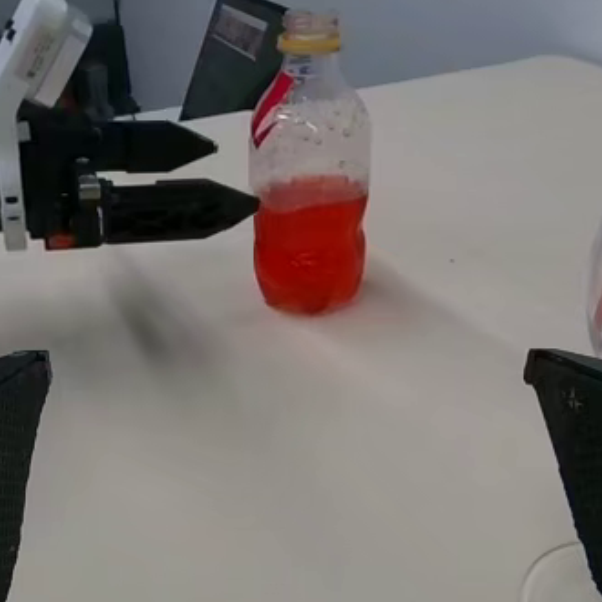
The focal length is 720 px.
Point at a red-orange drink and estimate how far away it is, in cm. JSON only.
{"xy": [311, 243], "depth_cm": 39.5}
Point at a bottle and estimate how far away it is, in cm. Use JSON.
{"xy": [311, 121], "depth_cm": 37.0}
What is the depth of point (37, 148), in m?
0.335
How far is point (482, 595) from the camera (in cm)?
25.9
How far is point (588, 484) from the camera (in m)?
0.088
